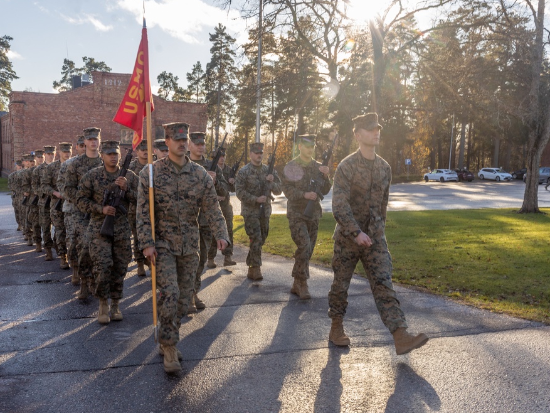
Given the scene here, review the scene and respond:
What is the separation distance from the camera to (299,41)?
18145 mm

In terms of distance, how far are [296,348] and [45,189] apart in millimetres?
6282

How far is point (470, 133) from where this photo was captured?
73.2 metres

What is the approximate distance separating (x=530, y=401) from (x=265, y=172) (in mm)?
5711

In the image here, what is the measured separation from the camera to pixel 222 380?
4.44 m

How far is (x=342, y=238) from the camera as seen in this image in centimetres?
539

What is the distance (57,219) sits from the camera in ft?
29.4

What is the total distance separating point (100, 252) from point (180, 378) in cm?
236

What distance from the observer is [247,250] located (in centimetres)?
1208

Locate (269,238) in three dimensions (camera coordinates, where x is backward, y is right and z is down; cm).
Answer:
(-1361, -13, 84)

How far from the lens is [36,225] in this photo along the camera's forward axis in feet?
38.4

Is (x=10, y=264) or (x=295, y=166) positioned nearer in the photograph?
(x=295, y=166)

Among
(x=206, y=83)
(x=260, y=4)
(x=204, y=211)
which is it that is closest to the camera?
(x=204, y=211)

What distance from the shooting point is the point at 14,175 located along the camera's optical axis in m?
14.6

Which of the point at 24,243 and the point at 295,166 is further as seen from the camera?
the point at 24,243

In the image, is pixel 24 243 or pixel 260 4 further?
pixel 260 4

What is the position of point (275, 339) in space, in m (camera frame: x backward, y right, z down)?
(-5.50, 0.00, 1.43)

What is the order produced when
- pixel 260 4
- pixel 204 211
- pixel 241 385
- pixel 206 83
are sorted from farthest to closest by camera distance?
1. pixel 206 83
2. pixel 260 4
3. pixel 204 211
4. pixel 241 385

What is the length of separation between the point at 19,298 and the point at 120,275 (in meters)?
2.16

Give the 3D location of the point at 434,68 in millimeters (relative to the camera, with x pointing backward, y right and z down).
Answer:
(-16711, 5192, -4509)

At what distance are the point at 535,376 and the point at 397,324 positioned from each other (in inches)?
48.2

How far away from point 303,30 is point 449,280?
1244 centimetres

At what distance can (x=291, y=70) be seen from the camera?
18502 millimetres
